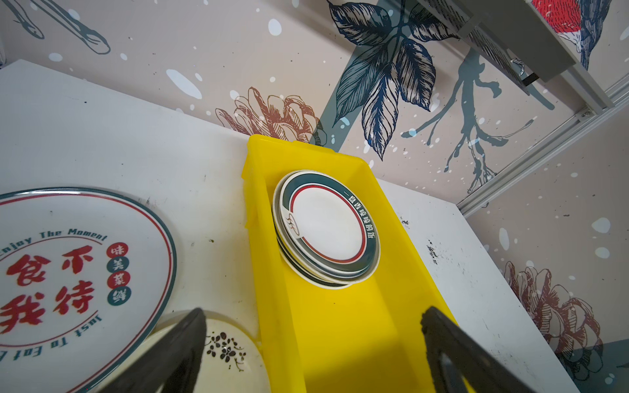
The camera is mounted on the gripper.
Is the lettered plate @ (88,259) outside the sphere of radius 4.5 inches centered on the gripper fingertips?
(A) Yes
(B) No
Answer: A
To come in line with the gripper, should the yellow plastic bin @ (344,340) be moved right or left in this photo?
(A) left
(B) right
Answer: A
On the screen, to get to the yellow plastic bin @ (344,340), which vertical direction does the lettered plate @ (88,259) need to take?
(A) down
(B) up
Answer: A
